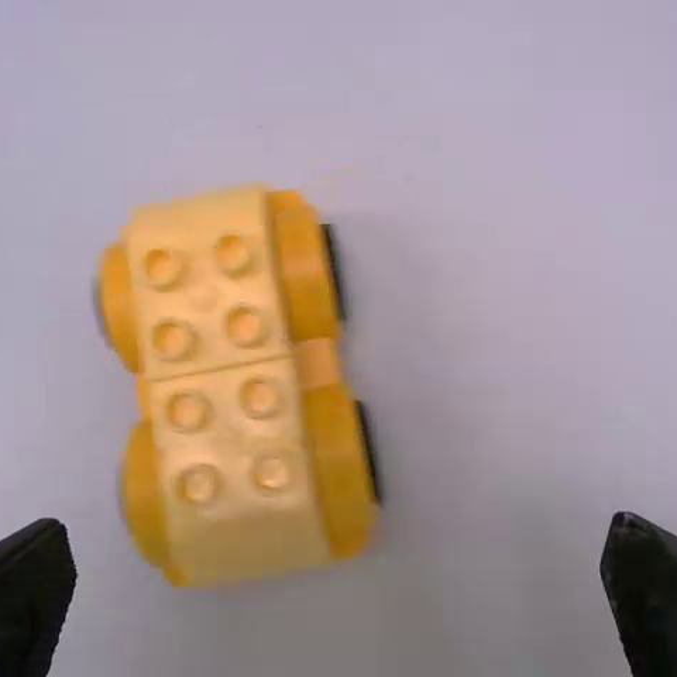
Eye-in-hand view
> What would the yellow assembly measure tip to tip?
Approximately 8.6 cm.
